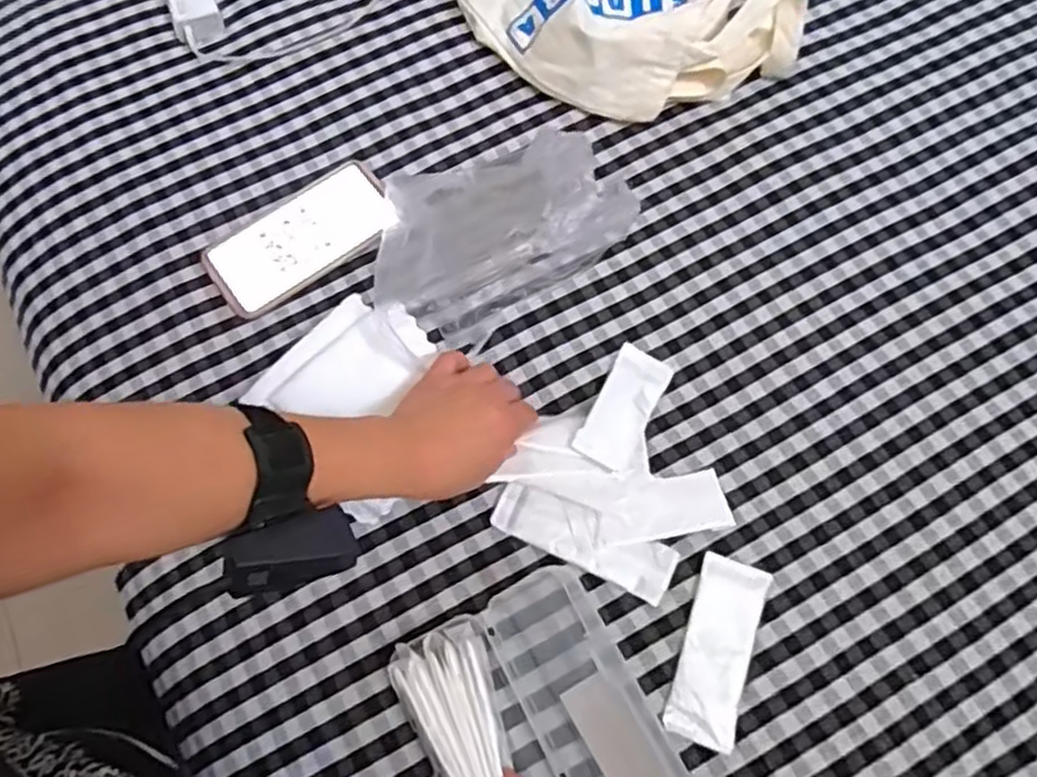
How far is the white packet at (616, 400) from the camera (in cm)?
61.3
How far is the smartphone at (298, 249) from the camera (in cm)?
69.0
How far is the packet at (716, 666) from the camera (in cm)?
53.5
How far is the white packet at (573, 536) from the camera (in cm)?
57.6
